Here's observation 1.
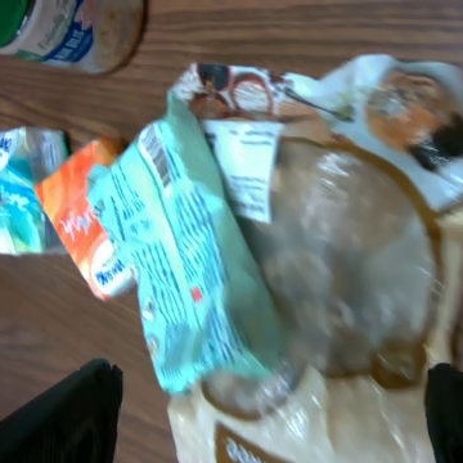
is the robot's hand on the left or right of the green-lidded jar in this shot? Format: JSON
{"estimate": "right"}
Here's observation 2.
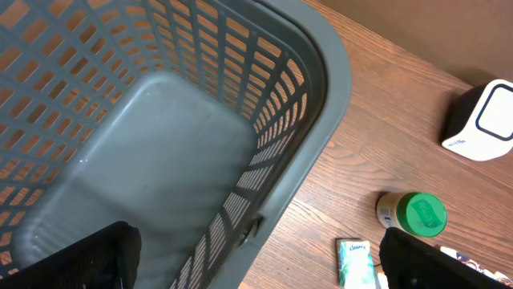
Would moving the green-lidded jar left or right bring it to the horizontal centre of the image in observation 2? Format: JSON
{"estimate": "left"}
